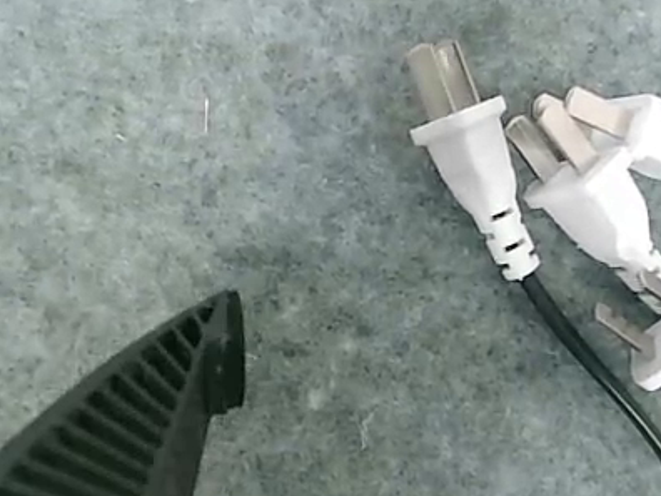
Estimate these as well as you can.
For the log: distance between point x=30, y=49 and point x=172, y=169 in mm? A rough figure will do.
Approximately 41 millimeters.
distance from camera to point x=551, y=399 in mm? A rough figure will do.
Approximately 169 millimeters.
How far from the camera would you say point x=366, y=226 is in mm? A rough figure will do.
Approximately 168 millimeters.
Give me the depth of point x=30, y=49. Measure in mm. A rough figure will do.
Approximately 161 millimeters.
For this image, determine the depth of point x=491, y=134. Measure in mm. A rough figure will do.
Approximately 163 millimeters.
